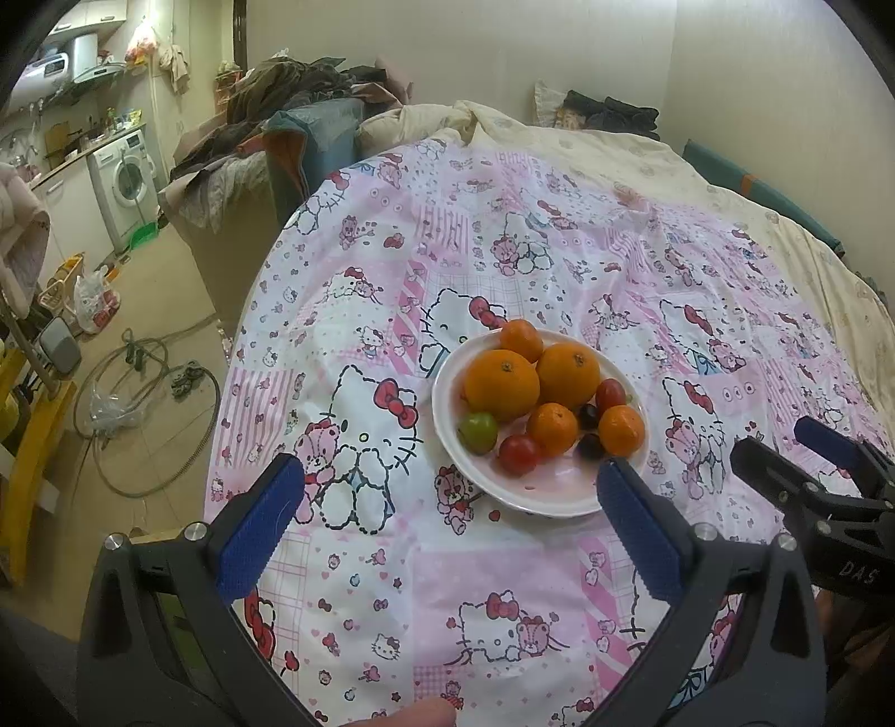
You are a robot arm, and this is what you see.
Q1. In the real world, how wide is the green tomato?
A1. 0.032 meters.

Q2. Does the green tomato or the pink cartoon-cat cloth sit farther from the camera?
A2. The pink cartoon-cat cloth.

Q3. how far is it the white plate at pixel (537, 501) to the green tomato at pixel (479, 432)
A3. 0.070 meters.

